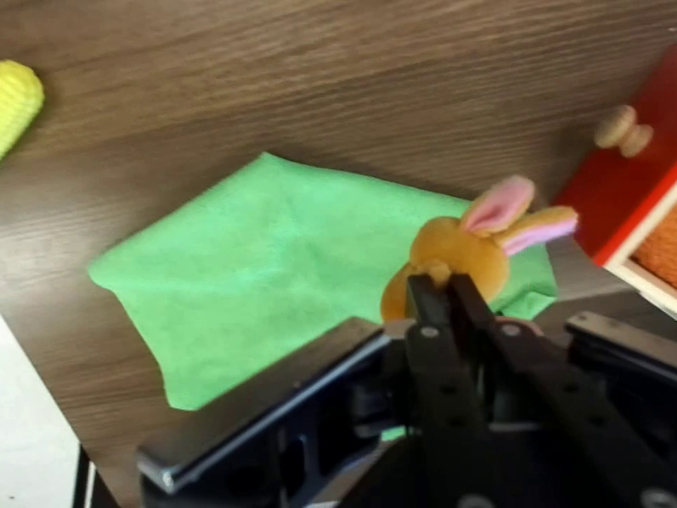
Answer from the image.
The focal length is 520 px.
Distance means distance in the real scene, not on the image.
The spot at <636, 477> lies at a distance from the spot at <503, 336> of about 2.0 in.
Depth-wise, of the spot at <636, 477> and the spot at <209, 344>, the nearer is the spot at <636, 477>.
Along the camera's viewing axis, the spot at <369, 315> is 14.6 in out.
